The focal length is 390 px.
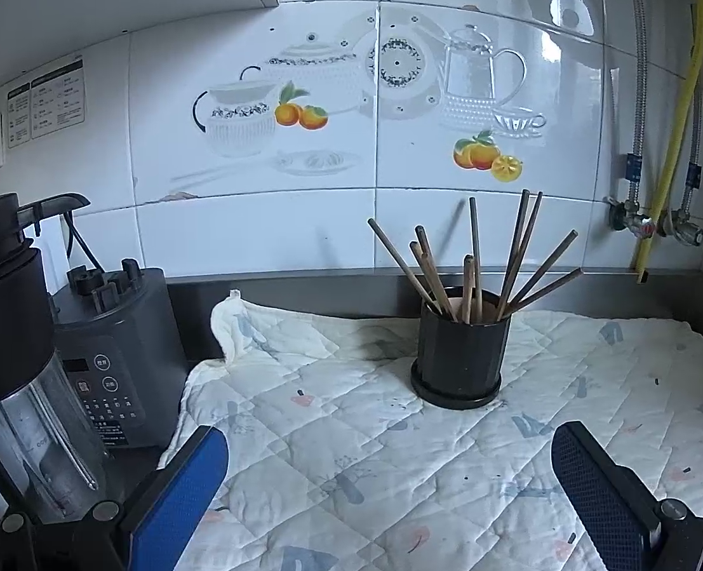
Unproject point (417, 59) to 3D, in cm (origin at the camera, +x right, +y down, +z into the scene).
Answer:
(7.5, -28.4, 42.6)

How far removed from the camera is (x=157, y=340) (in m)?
0.387

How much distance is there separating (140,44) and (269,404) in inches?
19.57

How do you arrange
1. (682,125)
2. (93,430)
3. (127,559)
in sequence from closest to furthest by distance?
(127,559), (93,430), (682,125)

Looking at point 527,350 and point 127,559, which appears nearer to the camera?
point 127,559

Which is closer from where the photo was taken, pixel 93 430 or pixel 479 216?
pixel 93 430

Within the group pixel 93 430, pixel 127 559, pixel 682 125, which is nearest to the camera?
pixel 127 559

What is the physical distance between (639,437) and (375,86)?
0.529 metres

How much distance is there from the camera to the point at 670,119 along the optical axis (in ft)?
1.462

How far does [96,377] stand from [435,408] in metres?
0.370

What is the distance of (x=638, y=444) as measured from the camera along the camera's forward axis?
32.9cm

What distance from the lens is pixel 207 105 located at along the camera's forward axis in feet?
1.426

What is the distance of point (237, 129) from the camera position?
0.450 m

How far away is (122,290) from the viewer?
14.20 inches

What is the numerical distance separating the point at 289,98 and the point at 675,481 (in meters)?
0.625

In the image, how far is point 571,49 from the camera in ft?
1.360

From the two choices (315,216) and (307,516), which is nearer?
(307,516)

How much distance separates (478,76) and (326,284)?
0.339 m

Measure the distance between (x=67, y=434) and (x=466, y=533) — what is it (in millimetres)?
348

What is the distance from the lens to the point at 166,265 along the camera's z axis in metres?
0.512

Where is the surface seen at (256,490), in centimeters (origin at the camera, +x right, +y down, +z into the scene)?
(-9.1, 18.6, 31.9)

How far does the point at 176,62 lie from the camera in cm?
40.8

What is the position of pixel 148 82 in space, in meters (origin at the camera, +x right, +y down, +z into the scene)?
(-0.270, -0.268, 0.413)
